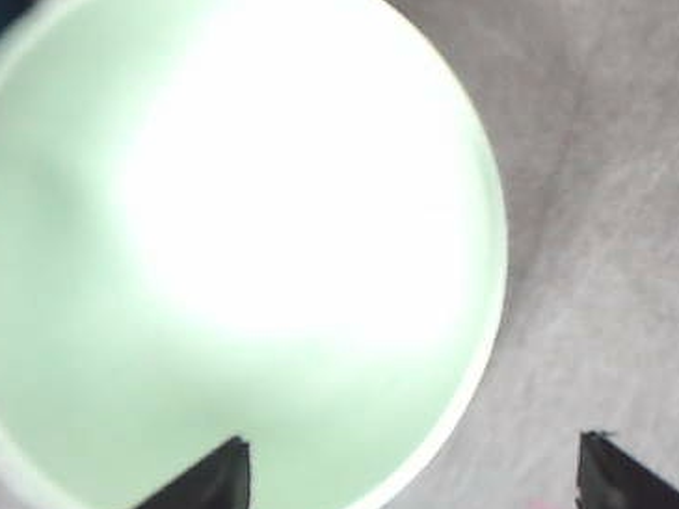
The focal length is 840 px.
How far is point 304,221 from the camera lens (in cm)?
23.8

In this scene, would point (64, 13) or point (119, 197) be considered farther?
point (119, 197)

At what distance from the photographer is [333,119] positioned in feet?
0.76

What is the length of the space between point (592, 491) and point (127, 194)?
0.18 m

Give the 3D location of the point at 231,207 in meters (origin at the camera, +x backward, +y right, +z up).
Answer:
(-0.243, -0.031, 0.014)

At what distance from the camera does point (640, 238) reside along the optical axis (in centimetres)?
21.6

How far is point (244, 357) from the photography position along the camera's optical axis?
0.798ft

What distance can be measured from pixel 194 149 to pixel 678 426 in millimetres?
153

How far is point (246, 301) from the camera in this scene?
9.56 inches

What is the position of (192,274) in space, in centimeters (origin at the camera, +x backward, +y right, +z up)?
(-24.7, -4.2, -0.6)

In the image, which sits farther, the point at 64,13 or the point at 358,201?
the point at 358,201

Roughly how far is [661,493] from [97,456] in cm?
15.7

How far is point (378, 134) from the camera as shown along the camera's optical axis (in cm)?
22.3

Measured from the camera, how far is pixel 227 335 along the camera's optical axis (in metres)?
0.24

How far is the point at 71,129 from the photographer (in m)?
0.23

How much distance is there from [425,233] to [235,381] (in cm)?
7.1

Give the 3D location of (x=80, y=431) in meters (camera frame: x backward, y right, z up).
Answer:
(-0.222, -0.066, -0.046)

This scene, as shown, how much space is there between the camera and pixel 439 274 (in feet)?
0.71

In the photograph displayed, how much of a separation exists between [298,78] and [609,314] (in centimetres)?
10.4

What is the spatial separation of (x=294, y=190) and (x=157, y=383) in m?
0.07
